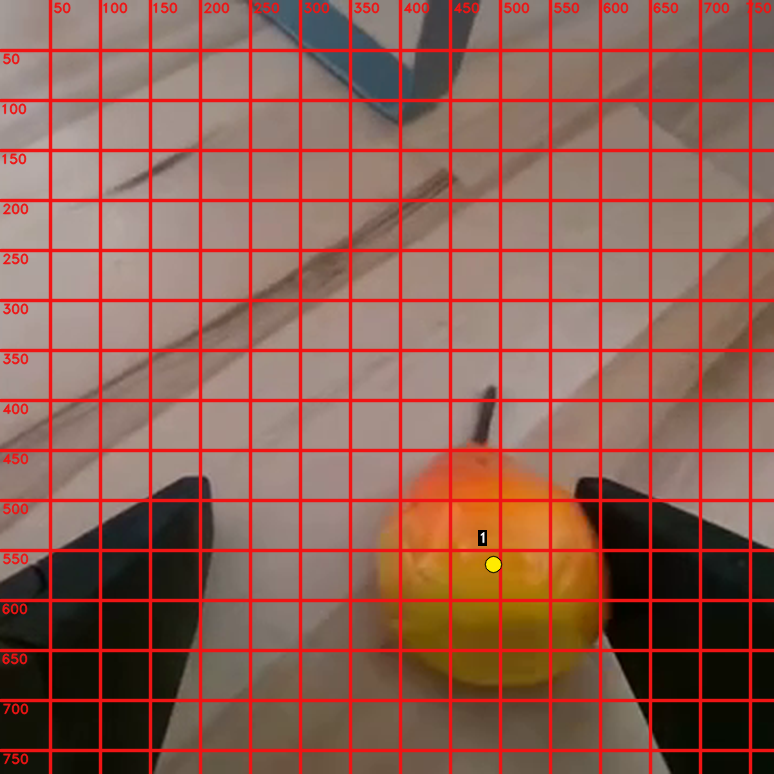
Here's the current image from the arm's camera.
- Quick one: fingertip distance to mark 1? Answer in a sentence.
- From the end effector fingertips to mark 1 it is 2.4 cm.
